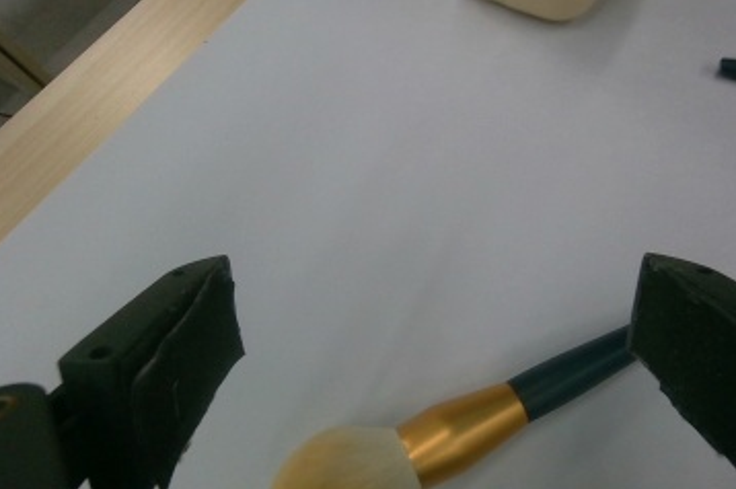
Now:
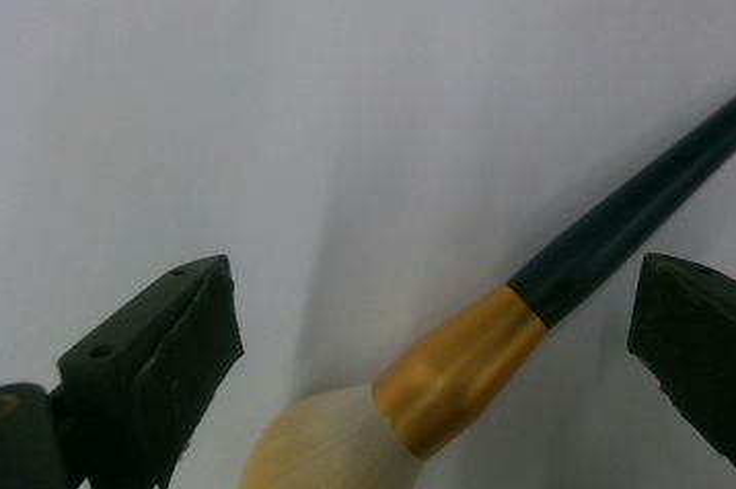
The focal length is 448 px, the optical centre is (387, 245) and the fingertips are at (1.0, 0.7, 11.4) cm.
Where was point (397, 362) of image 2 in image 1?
[417, 417]
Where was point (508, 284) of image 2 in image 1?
[508, 382]
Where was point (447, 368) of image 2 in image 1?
[453, 424]
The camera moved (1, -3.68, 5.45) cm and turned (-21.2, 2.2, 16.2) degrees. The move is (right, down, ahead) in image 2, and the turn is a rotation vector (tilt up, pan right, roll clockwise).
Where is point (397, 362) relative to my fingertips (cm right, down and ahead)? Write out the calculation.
Same point in image 1: (417, 417)
Lens distortion: small
With the camera's turn undone = (417, 417) rotated by (21.2, -2.2, -16.2) degrees = (420, 234)
Shift in y = 234 - 362 = -128 px
Pixels from centre = 234 - 245 = -11 px
Depth = (focal length * move down - pixels from centre * move ahead) / shift = (448 * (-3.68) - (-11) * 5.45) / (-128) = (-1648.64 - (-59.95)) / (-128) = -1588.69 / (-128) = 12.4 cm
Right of the camera = (x - centre x) * depth / focal length = (397 - 387) * 12.4 / 448 = 0.3 cm
Down from the camera = (y - centre y) * depth / focal length = (362 - 245) * 12.4 / 448 = 3.2 cm
Offset = (right, down, depth) - fingertips = (0.3, 3.2, 12.4) - (1.0, 0.7, 11.4) = (-0.7, 2.5, 1.0) cm
Between the fingers? no
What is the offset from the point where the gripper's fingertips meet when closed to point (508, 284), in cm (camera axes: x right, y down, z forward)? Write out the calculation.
Same point in image 1: (508, 382)
Lens distortion: small
With the camera's turn undone = (508, 382) rotated by (21.2, -2.2, -16.2) degrees = (496, 179)
Shift in y = 179 - 284 = -105 px
Pixels from centre = 179 - 245 = -66 px
Depth = (focal length * move down - pixels from centre * move ahead) / shift = (448 * (-3.68) - (-66) * 5.45) / (-105) = (-1648.64 - (-359.7)) / (-105) = -1288.94 / (-105) = 12.3 cm
Right of the camera = (x - centre x) * depth / focal length = (508 - 387) * 12.3 / 448 = 3.3 cm
Down from the camera = (y - centre y) * depth / focal length = (284 - 245) * 12.3 / 448 = 1.1 cm
Offset = (right, down, depth) - fingertips = (3.3, 1.1, 12.3) - (1.0, 0.7, 11.4) = (2.3, 0.4, 0.9) cm
Between the fingers? maybe
